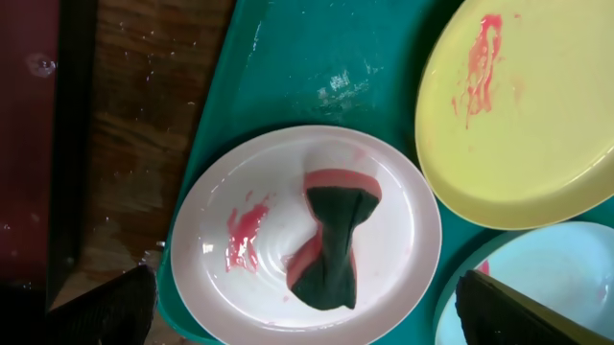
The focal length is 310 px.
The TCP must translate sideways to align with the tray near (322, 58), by 0.010 m right.
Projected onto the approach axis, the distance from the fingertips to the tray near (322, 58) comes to 0.136 m.
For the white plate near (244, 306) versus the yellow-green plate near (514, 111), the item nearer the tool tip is the white plate.
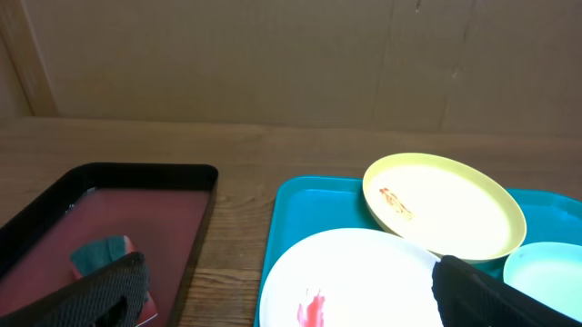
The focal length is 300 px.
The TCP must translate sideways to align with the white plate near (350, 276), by 0.057 m right.
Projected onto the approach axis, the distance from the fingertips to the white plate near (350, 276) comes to 0.138 m.
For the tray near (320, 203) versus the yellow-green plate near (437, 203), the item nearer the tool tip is the tray.
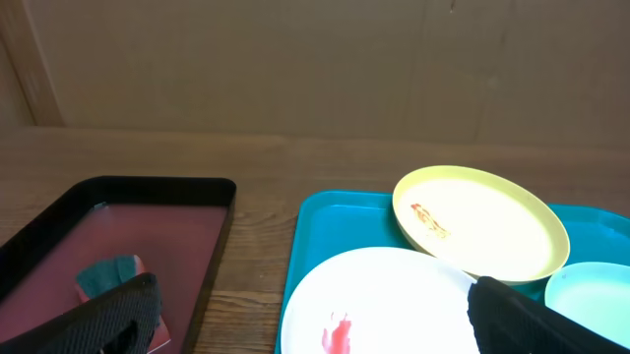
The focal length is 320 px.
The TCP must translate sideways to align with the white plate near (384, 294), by 0.062 m right.
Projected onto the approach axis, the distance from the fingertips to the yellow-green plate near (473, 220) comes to 0.255 m.
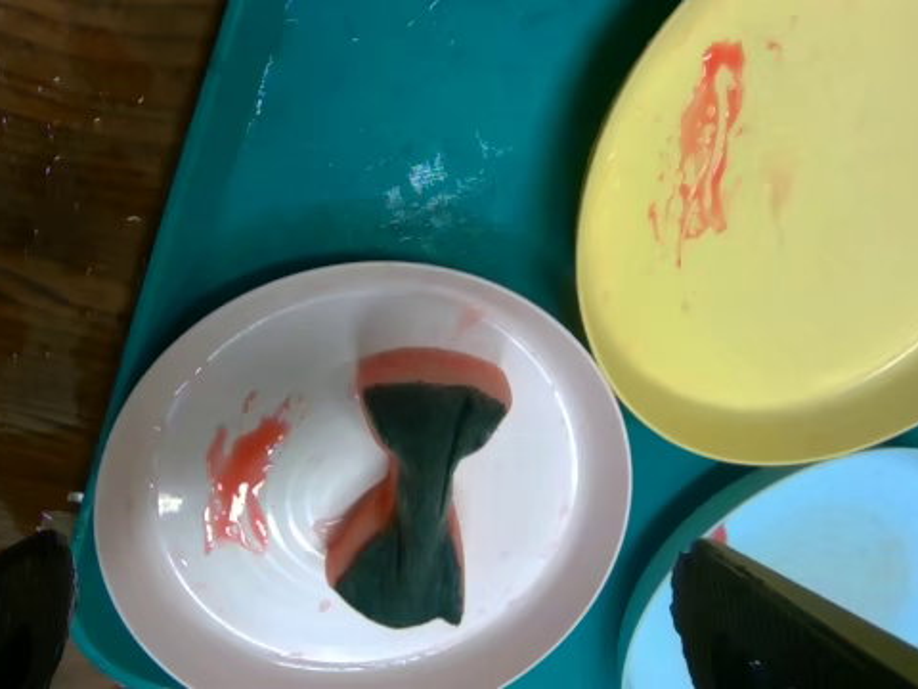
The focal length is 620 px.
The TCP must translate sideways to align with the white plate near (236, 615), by 0.054 m left.
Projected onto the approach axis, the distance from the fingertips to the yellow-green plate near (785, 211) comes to 0.144 m.
